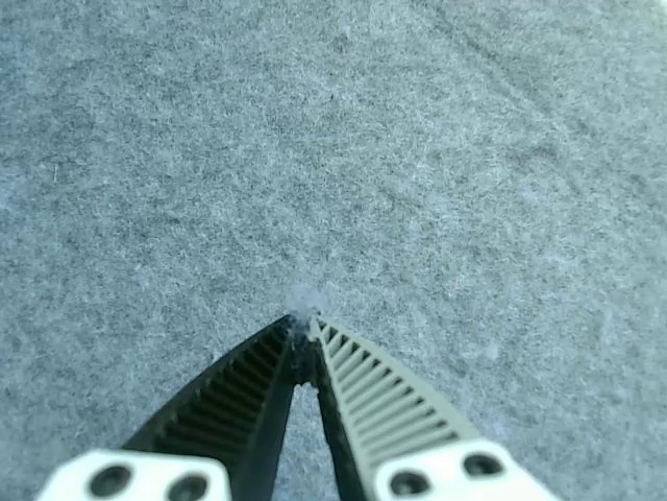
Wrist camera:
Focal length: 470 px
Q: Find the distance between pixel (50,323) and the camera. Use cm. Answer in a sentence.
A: From the lens, pixel (50,323) is about 17.2 centimeters away.
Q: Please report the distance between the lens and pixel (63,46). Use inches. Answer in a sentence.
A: The camera sees pixel (63,46) at a depth of 7.5 inches.
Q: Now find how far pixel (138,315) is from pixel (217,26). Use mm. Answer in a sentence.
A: The distance of pixel (217,26) from pixel (138,315) is about 118 millimeters.
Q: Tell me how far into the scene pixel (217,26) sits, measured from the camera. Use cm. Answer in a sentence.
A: In this image, the depth of pixel (217,26) is roughly 19.1 centimeters.
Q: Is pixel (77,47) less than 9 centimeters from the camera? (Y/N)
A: N
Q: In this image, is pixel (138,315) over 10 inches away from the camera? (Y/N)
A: N
